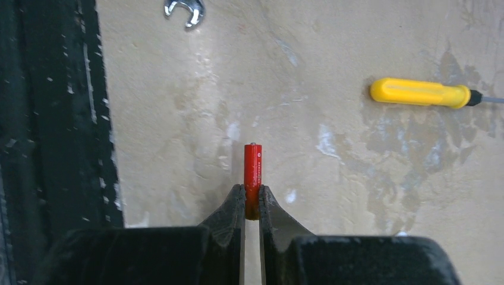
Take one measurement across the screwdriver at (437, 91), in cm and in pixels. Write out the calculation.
Actual span ≈ 1.7 cm
Edges: (436, 105), (438, 83)
Span in pixels = √((438 - 436)² + (105 - 83)²) = 22 px
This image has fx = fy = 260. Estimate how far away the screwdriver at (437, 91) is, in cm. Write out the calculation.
Depth = focal length × actual span / span in pixels = 260 × 1.7 / 22 = 20.1 cm
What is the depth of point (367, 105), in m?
0.199
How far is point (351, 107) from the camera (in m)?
0.195
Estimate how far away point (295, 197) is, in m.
0.183
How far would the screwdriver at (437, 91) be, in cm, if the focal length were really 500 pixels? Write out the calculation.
Depth = focal length × actual span / span in pixels = 500 × 1.7 / 22 = 38.6 cm
